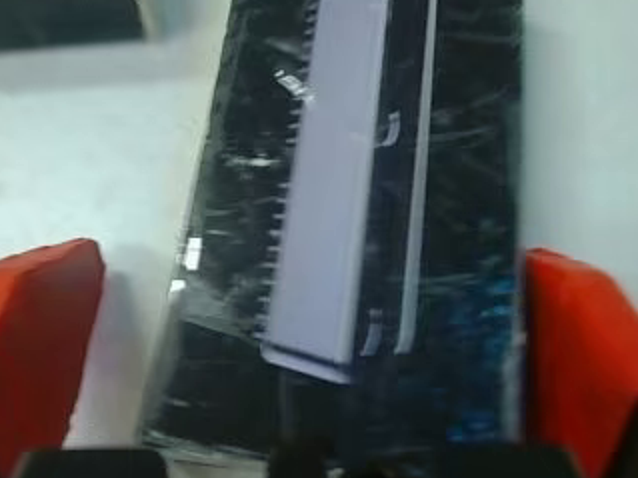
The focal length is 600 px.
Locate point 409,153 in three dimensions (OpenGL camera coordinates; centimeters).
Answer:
(1.5, 1.4, -10.1)

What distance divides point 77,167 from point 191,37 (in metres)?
0.041

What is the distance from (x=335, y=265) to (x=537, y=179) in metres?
0.058

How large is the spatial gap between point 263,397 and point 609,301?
5.4 centimetres

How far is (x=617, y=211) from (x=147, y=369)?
3.87 inches

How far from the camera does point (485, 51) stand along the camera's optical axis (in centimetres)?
10.9

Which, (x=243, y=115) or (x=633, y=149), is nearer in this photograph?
(x=243, y=115)

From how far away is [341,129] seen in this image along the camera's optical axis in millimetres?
103

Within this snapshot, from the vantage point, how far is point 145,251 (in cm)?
12.2

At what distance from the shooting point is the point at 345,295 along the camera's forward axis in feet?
0.295

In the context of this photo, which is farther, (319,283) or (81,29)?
(81,29)

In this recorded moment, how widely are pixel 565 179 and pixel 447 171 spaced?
42mm

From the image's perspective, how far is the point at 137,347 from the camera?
0.112 metres

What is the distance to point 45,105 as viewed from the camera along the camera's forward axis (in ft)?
0.452

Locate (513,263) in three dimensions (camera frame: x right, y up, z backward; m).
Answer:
(0.029, -0.004, -0.092)

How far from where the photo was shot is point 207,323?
8.9cm

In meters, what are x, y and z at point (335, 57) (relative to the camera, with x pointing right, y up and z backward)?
(0.003, 0.031, -0.110)

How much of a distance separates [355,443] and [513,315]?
0.030 meters

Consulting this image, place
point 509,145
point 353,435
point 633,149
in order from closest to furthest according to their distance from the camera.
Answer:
point 353,435, point 509,145, point 633,149

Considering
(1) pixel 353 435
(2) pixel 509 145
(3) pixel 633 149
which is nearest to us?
(1) pixel 353 435

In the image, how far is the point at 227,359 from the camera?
8.6cm

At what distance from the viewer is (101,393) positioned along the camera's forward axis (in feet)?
0.356
